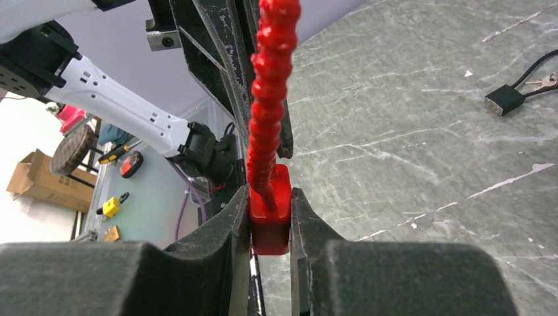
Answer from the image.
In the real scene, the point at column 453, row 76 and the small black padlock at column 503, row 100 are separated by 97 millimeters, point to point.
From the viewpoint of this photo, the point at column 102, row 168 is 963 millimeters away.
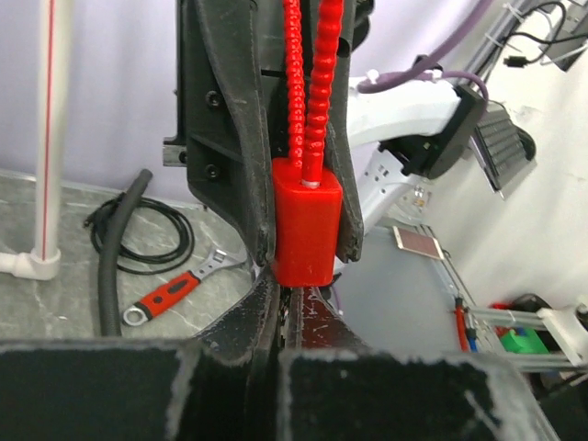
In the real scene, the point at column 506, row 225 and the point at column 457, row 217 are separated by 279 millimeters, point to point.
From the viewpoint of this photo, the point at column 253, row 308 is 97 millimeters away.
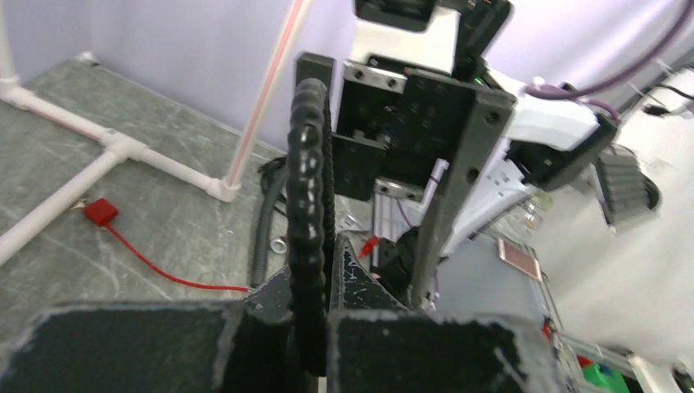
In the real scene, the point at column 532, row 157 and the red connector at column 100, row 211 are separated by 632 millimeters, point to point.
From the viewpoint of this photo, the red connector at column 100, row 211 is 517 millimeters away.
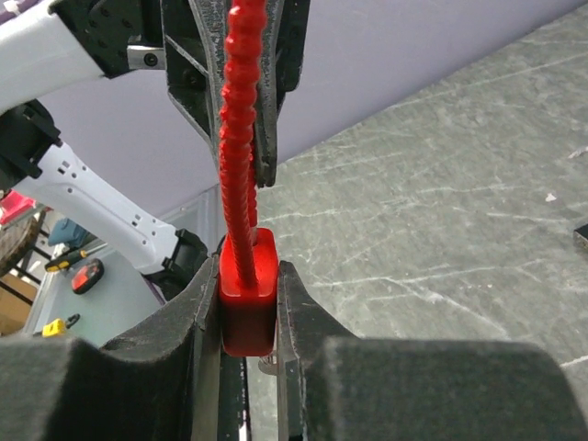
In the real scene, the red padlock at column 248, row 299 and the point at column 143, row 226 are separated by 439 millimeters, point to point.
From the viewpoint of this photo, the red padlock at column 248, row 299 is 101 millimeters away.
